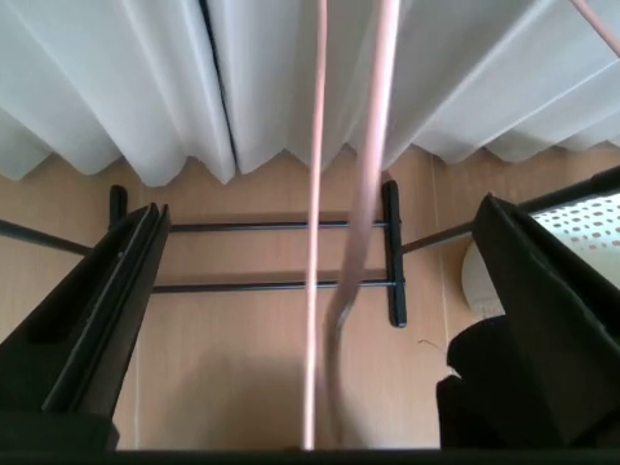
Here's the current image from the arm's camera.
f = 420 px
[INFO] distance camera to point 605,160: 1355 millimetres
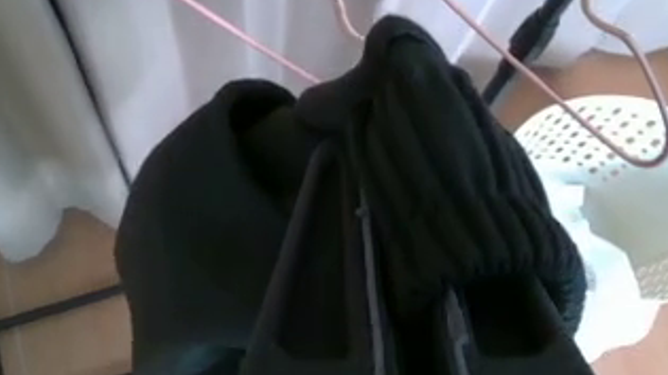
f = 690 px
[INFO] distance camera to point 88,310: 1343 millimetres
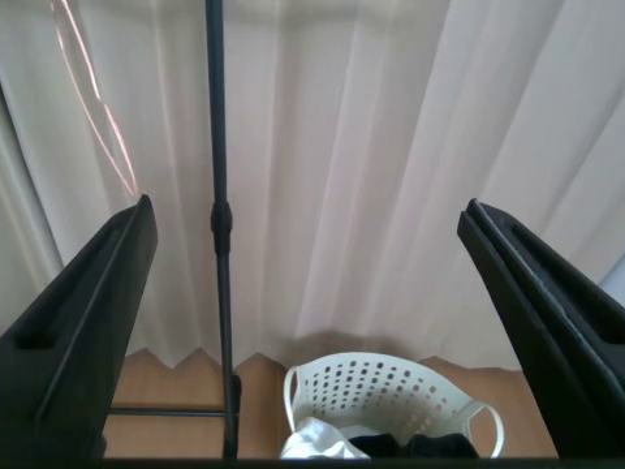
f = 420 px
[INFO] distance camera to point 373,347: 1386 millimetres
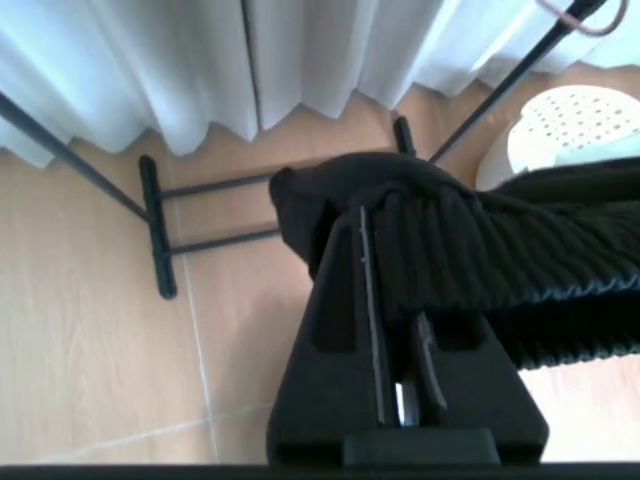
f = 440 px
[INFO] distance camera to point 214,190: 1310 millimetres
